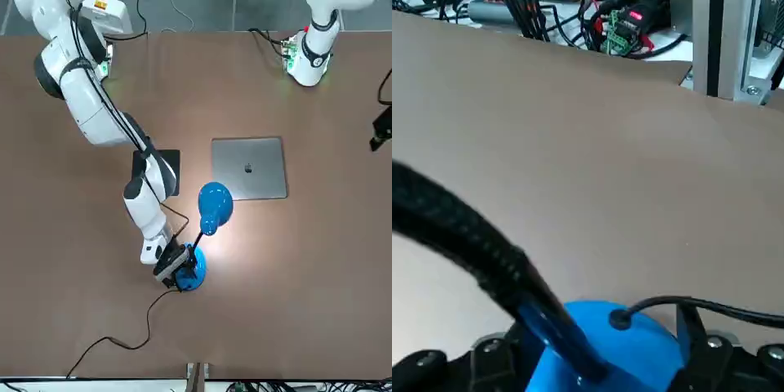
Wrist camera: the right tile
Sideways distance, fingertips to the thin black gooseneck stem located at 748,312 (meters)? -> 0.08 m to the right
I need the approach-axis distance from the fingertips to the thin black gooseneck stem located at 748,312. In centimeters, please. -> ~3 cm
